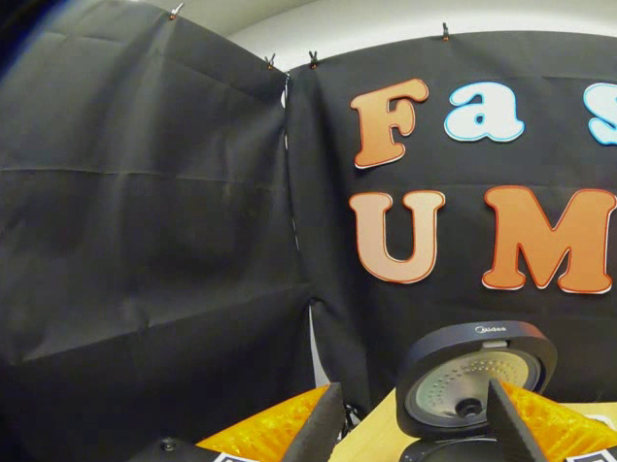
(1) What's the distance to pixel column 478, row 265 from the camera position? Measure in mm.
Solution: 752 millimetres.
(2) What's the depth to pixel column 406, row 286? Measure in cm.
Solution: 91.6 centimetres.
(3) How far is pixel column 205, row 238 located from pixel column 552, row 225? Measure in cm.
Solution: 95.1 centimetres.
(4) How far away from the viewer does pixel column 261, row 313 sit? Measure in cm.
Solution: 95.9 centimetres.
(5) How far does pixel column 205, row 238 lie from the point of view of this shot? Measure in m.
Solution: 0.860 metres.
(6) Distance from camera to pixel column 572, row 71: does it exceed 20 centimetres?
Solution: Yes.
